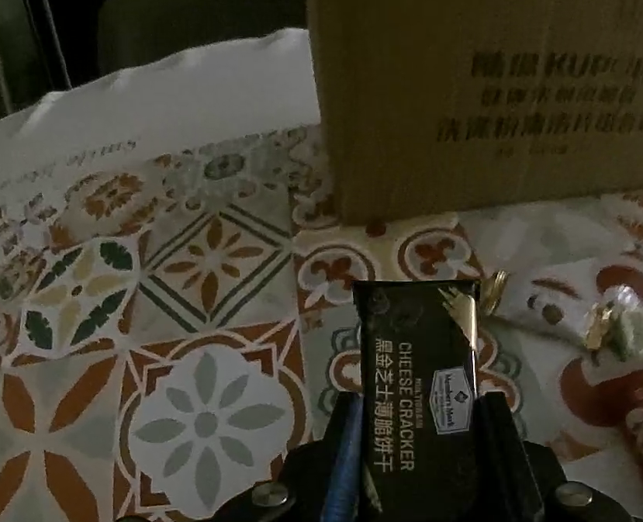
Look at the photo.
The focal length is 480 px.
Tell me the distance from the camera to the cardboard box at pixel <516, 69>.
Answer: 0.193m.
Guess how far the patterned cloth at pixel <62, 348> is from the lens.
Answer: Somewhere near 0.227m.
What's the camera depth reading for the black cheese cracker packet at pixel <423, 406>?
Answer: It's about 0.108m away.
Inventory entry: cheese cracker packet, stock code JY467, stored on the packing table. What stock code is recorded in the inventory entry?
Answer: JY467
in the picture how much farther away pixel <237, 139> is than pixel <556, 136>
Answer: Pixel <237, 139> sits 0.138m further back.
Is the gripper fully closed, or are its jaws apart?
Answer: The gripper's jaws are apart, with a packet between them.
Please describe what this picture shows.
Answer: A gripper is positioned around a dark snack packet on a surface with a colourful tile pattern, with a cardboard box behind it and other wrapped items to the right.
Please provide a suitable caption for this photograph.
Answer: A gripper at a snack packet on a tile-patterned surface.
